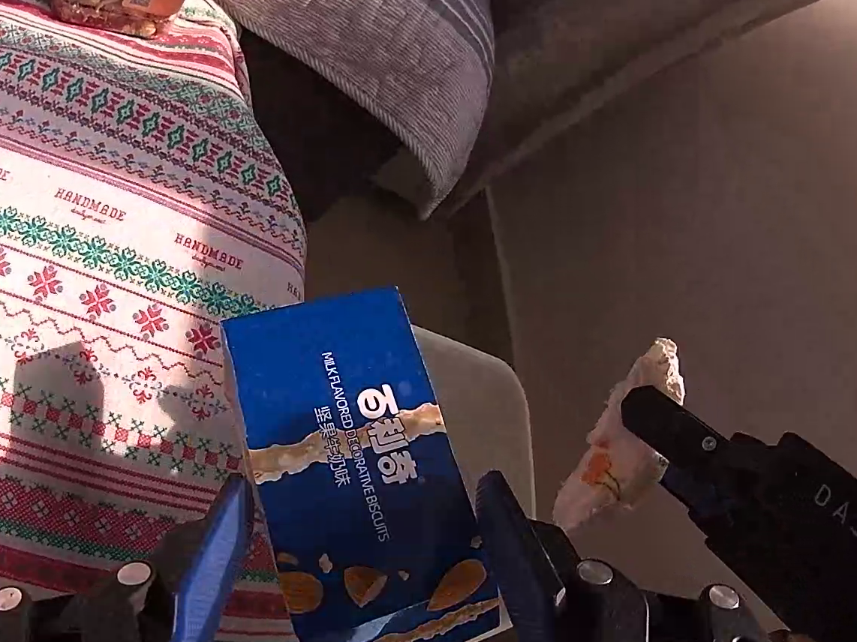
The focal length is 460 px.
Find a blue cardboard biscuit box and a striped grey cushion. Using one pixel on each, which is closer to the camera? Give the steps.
Blue cardboard biscuit box: at (384, 578), depth ≈ 10.5 cm
Striped grey cushion: at (401, 2), depth ≈ 28.9 cm
Comparison: 10.5 < 28.9
Closer to the camera: blue cardboard biscuit box
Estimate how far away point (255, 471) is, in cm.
11.1
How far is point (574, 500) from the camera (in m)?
0.164
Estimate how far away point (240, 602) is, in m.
0.197
